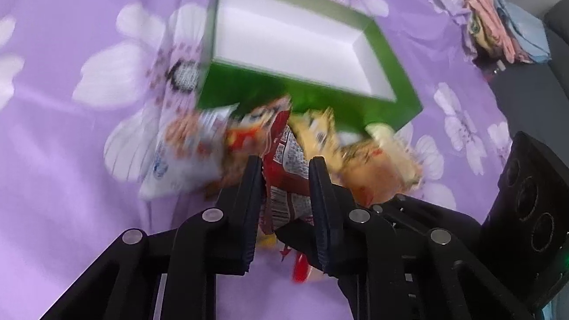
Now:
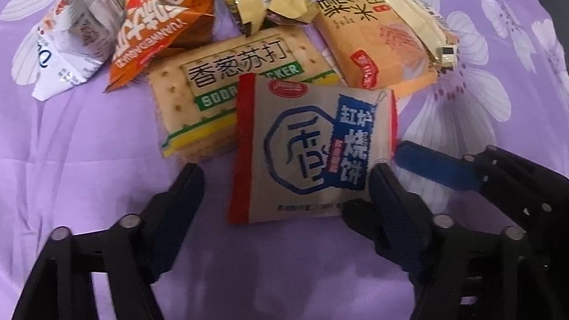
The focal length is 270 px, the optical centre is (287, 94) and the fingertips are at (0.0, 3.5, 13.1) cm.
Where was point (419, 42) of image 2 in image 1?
[397, 175]
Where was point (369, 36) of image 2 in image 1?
[368, 174]
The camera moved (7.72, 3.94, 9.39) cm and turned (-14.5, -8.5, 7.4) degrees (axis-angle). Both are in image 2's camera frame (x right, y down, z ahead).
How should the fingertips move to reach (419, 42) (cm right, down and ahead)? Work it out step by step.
Match in image 1: (397, 175)
Lens distortion: too large to triangulate
Depth by eye ≈ 17.4 cm
Right of the camera ≈ 9.4 cm
Down from the camera ≈ -3.8 cm
From the fingertips = (right, down, depth) - fingertips = (9.4, -3.8, 17.4) - (0.0, 3.5, 13.1) = (9.4, -7.3, 4.3) cm
Would the fingertips close on that exact spot? no
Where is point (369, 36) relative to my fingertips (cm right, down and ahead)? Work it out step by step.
Match in image 1: (368, 174)
Lens distortion: too large to triangulate
Depth by eye ≈ 16.1 cm
Right of the camera ≈ 5.1 cm
Down from the camera ≈ -3.6 cm
From the fingertips = (right, down, depth) - fingertips = (5.1, -3.6, 16.1) - (0.0, 3.5, 13.1) = (5.1, -7.1, 3.0) cm
Would the fingertips close on that exact spot? no
